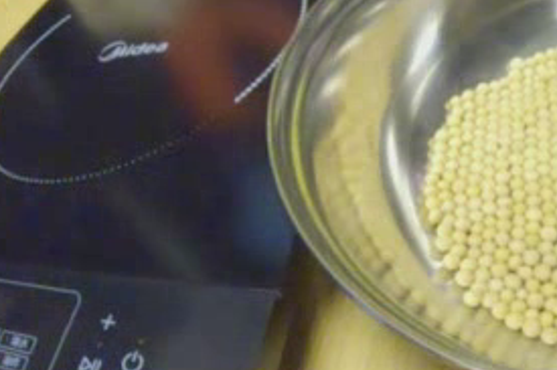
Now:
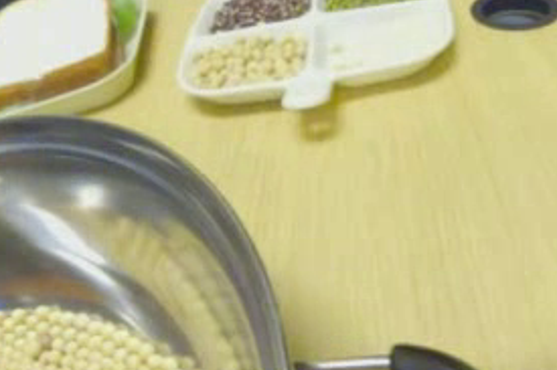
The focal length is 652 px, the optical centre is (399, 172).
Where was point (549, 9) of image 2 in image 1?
out of view
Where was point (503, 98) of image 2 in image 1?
out of view
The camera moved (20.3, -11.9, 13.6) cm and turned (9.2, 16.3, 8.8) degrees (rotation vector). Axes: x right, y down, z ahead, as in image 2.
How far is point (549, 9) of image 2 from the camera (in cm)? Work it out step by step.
Same point in image 1: out of view, so can't triangulate
Depth by eye ≈ 39.6 cm
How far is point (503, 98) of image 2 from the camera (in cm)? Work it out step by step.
Same point in image 1: out of view, so can't triangulate
Depth by eye ≈ 32.1 cm
